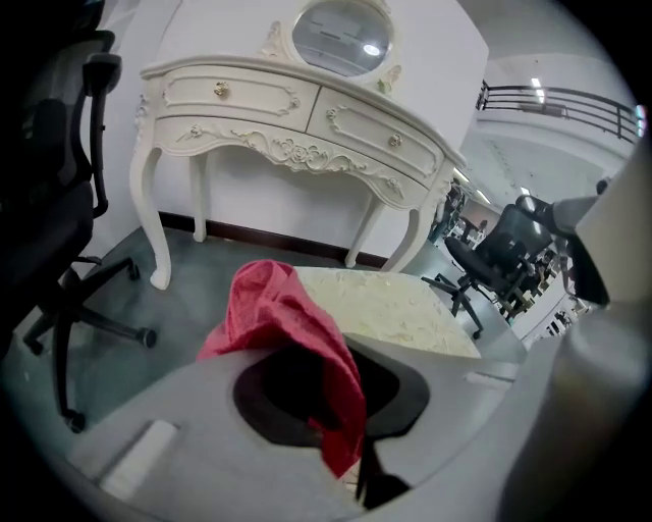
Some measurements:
Relative to the camera, point (396,171) sits at a depth of 36.0 cm.
Point (199,288) appears at a camera distance of 57.0 cm.
The camera is separated from the seat located at (392,311) by 19.4 cm.
Point (306,250) appears at a camera distance of 100.3 cm.
Along the camera's viewing axis, point (420,324) is 18.6 cm out.
The photo places point (390,237) at a depth of 105.0 cm.
The camera depth at point (437,255) is 221.1 cm.
